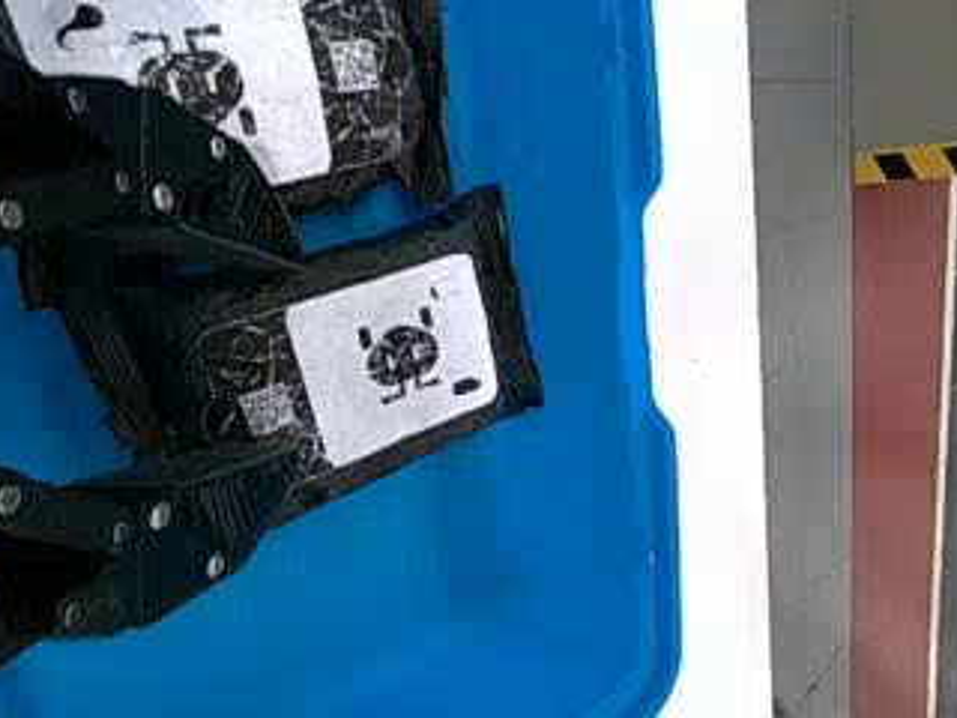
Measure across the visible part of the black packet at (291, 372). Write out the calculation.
True span ~ 13.0 cm
Endpoints: (120, 409), (523, 323)
Span in the image = sqrt((523 - 120)**2 + (409 - 323)**2) = 412 px
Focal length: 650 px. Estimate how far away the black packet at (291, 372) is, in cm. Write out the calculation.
Depth = focal length * true span / span in the image = 650 * 13.0 / 412 = 20.5 cm
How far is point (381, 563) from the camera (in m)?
0.263
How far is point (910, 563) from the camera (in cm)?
277.2
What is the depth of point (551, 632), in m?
0.279
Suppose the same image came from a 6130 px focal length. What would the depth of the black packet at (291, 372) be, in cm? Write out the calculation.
Depth = focal length * true span / span in the image = 6130 * 13.0 / 412 = 193.4 cm
